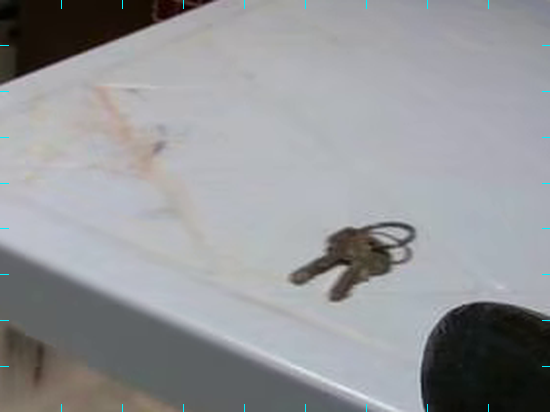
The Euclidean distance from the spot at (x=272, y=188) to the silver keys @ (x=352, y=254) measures 67 mm.
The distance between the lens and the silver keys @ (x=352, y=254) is 343 mm.
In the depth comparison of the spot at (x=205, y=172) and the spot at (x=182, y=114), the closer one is the spot at (x=205, y=172).
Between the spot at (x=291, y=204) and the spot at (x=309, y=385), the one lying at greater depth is the spot at (x=291, y=204).
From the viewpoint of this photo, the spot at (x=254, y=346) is 281 mm away.
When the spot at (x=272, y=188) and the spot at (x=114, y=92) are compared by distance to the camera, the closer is the spot at (x=272, y=188).
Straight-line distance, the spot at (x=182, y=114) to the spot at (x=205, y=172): 73 mm.
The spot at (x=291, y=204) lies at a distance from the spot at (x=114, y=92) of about 150 mm.
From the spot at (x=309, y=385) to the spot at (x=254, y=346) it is 24 mm.
